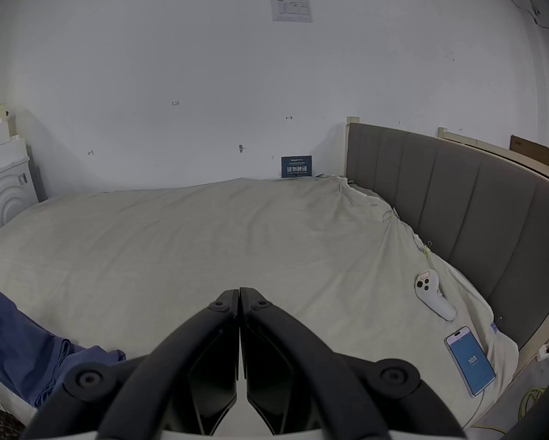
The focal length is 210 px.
Give me the range from the camera to point column 144, row 195. [centimeters] Reply in plain English.
=> 95.4cm.
I want to know how far point column 190, row 131 is from the camera. [centimeters] Reply in plain English.
=> Estimated at 101.8cm.
Distance from camera: which is greater, point column 242, row 96 or point column 189, row 204? Reply in plain English.
=> Point column 242, row 96, I'd say.
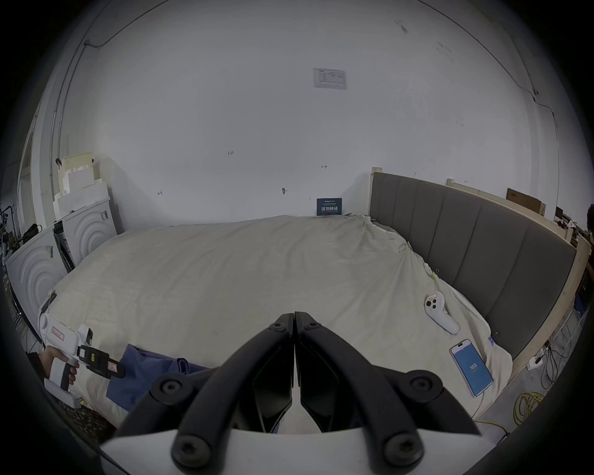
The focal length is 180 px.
Give me the range from the camera to point column 423, row 280. [centimeters] Reply in plain English.
=> 45.7cm.
I want to know how far point column 329, row 305 is from the camera. [centimeters] Reply in plain English.
=> Estimated at 43.2cm.
Distance from camera: which is greater, point column 445, row 203 or point column 411, row 112? Reply in plain English.
=> Point column 411, row 112, I'd say.
